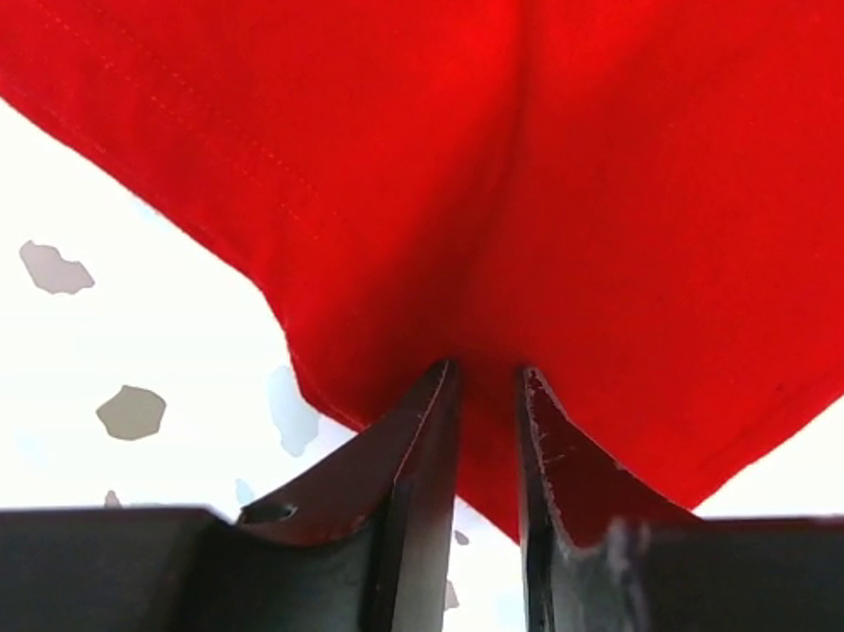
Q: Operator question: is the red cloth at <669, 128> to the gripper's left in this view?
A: No
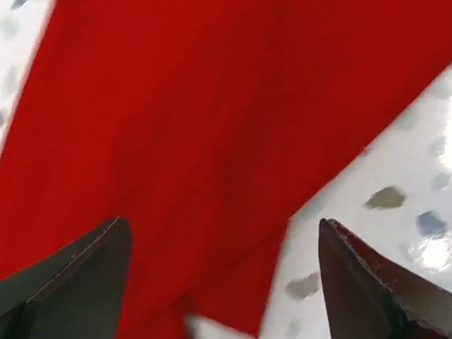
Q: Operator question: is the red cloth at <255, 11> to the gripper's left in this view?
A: No
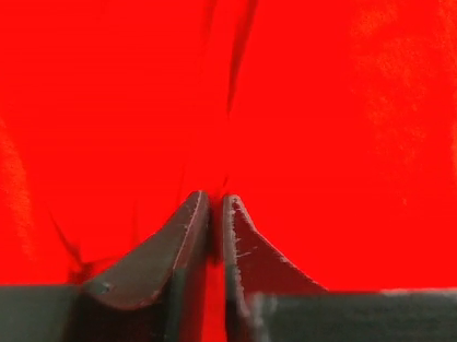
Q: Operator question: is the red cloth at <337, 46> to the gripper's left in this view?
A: No
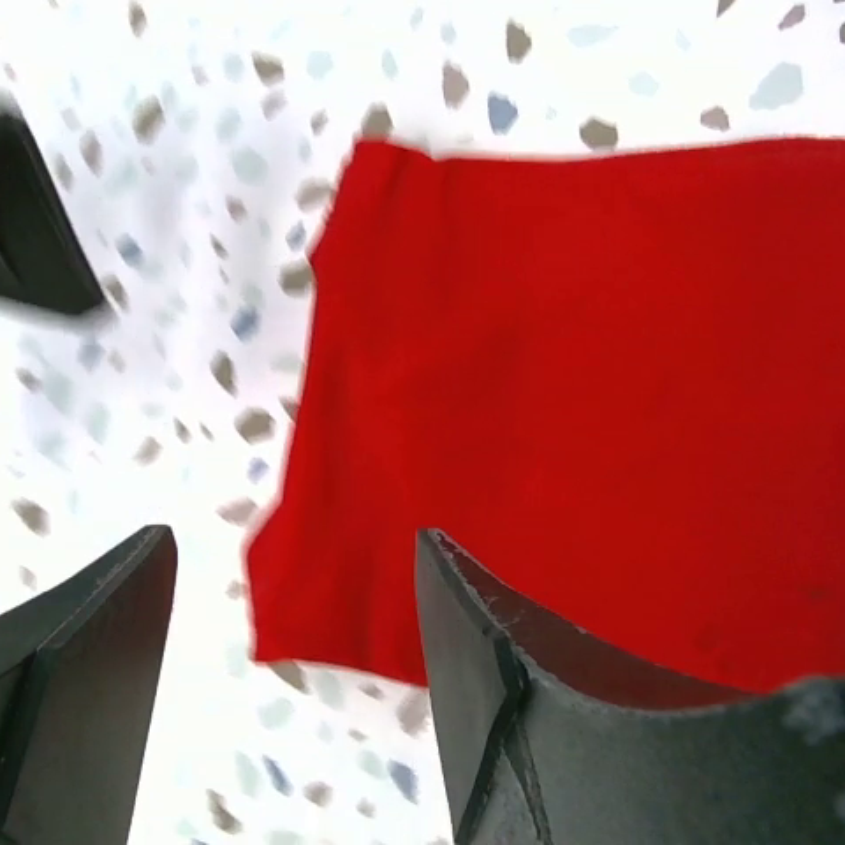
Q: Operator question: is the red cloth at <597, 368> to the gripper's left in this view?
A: No
